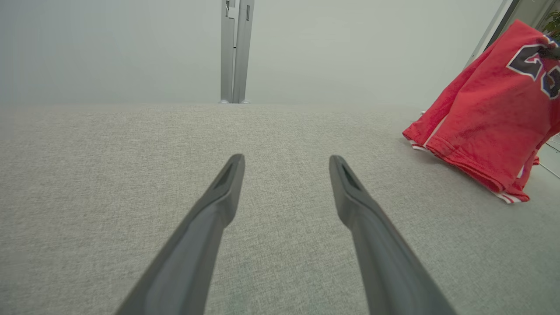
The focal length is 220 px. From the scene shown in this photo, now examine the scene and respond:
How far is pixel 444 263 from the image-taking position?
18.3 cm

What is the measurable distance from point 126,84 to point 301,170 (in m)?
0.57

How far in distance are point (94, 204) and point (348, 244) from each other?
21.0 centimetres

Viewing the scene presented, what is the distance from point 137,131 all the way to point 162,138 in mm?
36

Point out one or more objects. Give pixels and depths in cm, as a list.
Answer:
- grey post [240,52]: 60.1 cm
- jersey [481,118]: 27.5 cm

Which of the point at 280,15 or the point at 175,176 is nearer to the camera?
the point at 175,176

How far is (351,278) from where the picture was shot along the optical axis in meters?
0.16

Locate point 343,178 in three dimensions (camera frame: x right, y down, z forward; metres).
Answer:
(0.026, 0.012, 0.088)

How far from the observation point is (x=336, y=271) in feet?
0.52

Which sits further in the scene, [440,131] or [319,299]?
[440,131]

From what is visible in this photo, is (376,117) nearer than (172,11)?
Yes

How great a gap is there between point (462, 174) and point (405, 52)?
2.148ft

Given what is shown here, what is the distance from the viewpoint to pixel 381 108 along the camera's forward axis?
1.611 feet

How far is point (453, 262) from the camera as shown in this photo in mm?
186

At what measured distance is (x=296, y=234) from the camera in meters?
0.18

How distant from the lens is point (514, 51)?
25.3 cm

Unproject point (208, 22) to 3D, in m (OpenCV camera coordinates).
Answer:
(-0.182, -0.325, 0.531)

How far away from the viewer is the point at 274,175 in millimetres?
228
